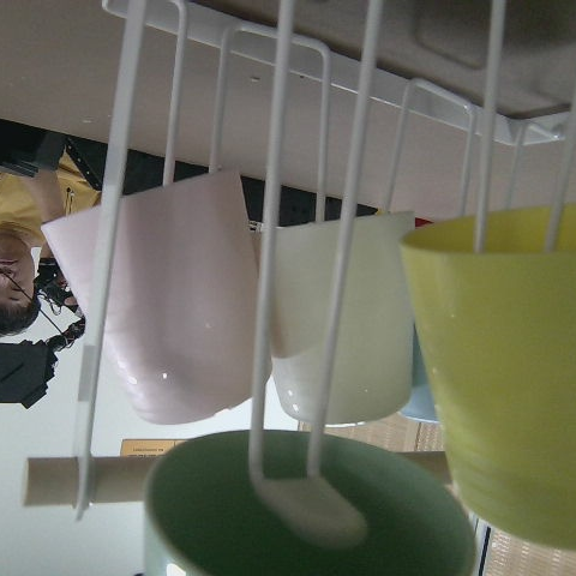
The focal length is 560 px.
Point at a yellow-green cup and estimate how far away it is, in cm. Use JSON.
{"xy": [525, 372], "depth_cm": 13.4}
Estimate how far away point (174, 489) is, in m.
0.14
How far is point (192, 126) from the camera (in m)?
0.43
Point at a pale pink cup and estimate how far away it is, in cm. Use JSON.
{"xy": [166, 312], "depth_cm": 18.3}
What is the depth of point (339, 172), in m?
0.52
